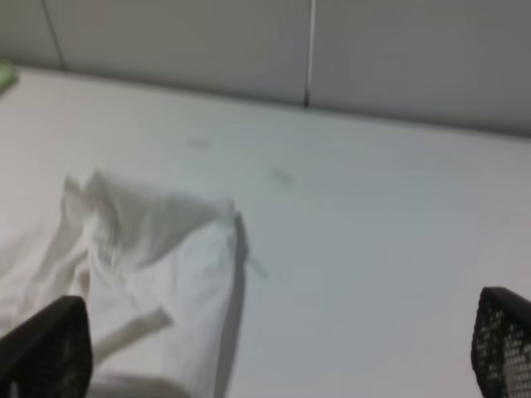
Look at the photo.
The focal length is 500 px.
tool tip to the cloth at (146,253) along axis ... 34.8cm
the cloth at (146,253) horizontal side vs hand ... Left
